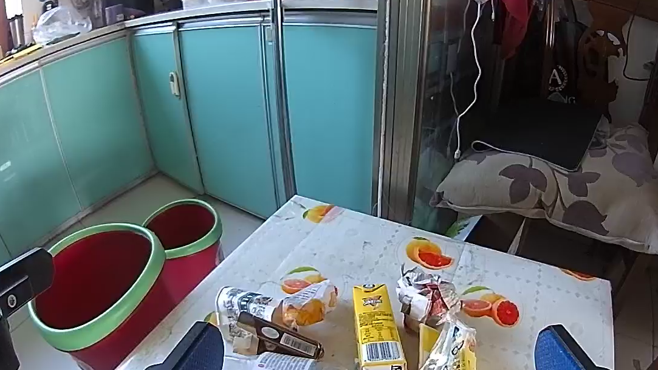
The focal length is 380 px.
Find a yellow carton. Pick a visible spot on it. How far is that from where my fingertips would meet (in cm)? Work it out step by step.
Where the fingertips would meet: at (376, 320), depth ~ 12.9 cm
Yellow carton: at (378, 338), depth ~ 32.1 cm
Forward = object depth - fingertip depth = 32.1 - 12.9 = 19.2 cm
Right of the fingertips ~ 0.3 cm
Down from the fingertips ~ 7.0 cm
Total distance = sqrt(forward**2 + right**2 + down**2) = sqrt(19.2**2 + 0.3**2 + 7.0**2) = 20.4 cm
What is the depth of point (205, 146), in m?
1.261
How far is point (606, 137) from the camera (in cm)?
79.6
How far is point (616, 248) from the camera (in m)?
1.002
